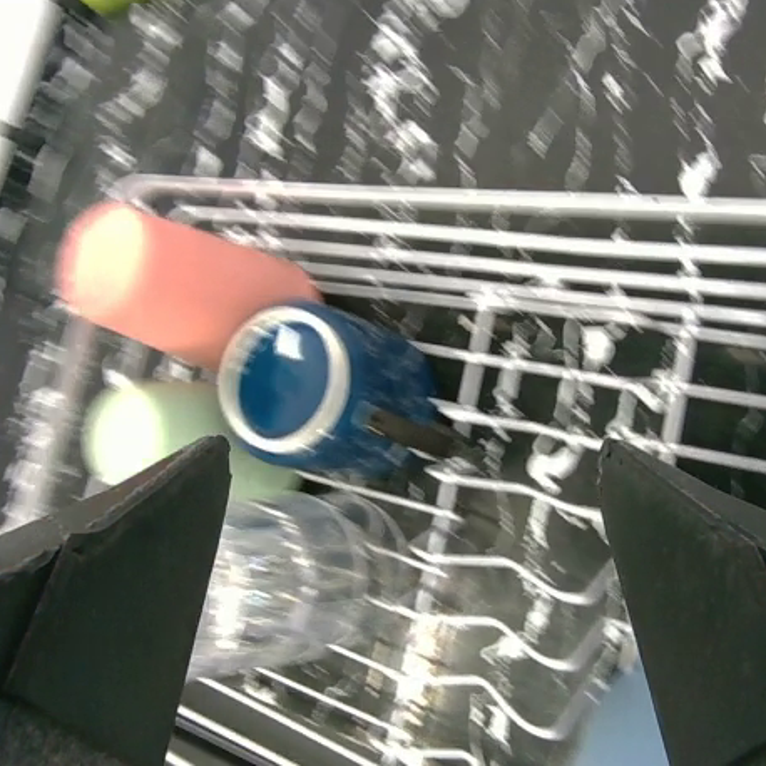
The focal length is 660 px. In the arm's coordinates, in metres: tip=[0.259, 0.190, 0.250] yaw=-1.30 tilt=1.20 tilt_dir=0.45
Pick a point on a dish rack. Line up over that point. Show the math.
Dish rack: at (750, 340)
Spot straight below the gripper: (596, 518)
Gap right in the picture ≈ 0.088 m
Gap up in the picture ≈ 0.088 m
Picture right, in the arm's axes = (cos(yaw), sin(yaw)) = (cos(-1.30), sin(-1.30)) = (0.267, -0.964)
Picture up, in the arm's axes = (-sin(yaw), cos(yaw)) = (0.964, 0.267)
Move = gap right × picture right + gap up × picture up = 0.088 × (0.267, -0.964) + 0.088 × (0.964, 0.267) = (0.108, -0.061) m
Goal = tip + move = (0.259, 0.190) + (0.108, -0.061) = (0.367, 0.129) m
Distance to move = √(0.108² + (-0.061)²) = 0.124 m
Lined up before the move (within 0.02 m)? 0.124 ≥ 0.02, so no
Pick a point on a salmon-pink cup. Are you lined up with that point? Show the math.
Salmon-pink cup: at (151, 280)
Spot straight below the gripper: (596, 518)
Gap right in the picture ≈ -0.175 m
Gap up in the picture ≈ 0.111 m
Picture right, in the arm's axes = (cos(yaw), sin(yaw)) = (cos(-1.30), sin(-1.30)) = (0.267, -0.964)
Picture up, in the arm's axes = (-sin(yaw), cos(yaw)) = (0.964, 0.267)
Move = gap right × picture right + gap up × picture up = -0.175 × (0.267, -0.964) + 0.111 × (0.964, 0.267) = (0.060, 0.198) m
Goal = tip + move = (0.259, 0.190) + (0.060, 0.198) = (0.319, 0.388) m
Distance to move = √(0.060² + 0.198²) = 0.207 m
Lined up (within 0.02 m)? 0.207 ≥ 0.02, so no
